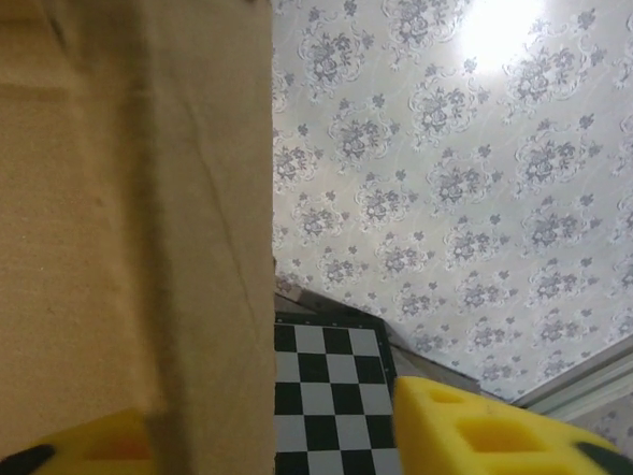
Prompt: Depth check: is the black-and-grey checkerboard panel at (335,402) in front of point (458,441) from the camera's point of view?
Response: No

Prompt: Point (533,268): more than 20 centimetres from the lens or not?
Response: Yes

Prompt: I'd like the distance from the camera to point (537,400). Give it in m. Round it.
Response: The depth is 0.64 metres.

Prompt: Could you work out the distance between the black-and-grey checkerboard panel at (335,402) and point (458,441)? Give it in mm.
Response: Approximately 479 millimetres.

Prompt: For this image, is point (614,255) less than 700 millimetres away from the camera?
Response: Yes

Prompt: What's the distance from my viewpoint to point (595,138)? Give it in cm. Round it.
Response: Somewhere near 38 centimetres.

